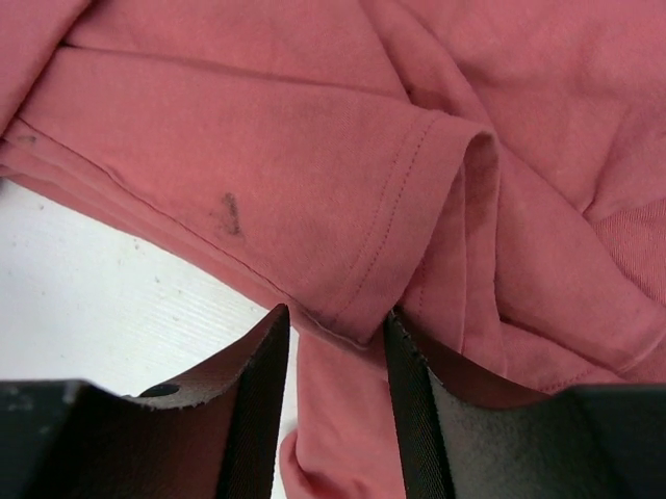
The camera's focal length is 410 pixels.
Of the spot at pixel column 493, row 283 and the spot at pixel column 439, row 121, which lies nearer to the camera?
the spot at pixel column 439, row 121
Could you work out the distance between the spot at pixel column 202, row 88 and the spot at pixel column 163, row 209? (in millimeters)
50 millimeters
What distance is the spot at pixel column 524, row 70 from the camera at? (in millimeters)
144 millimeters
I need to know which is nearer the camera, the spot at pixel column 214, row 385 or the spot at pixel column 163, row 209.
the spot at pixel column 214, row 385
Can you estimate how far the spot at pixel column 493, row 283 is from the spot at pixel column 439, row 121? (in millimeters)
61 millimeters
What distance separates the spot at pixel column 604, row 64 from the camera? (in millimeters)
137 millimeters
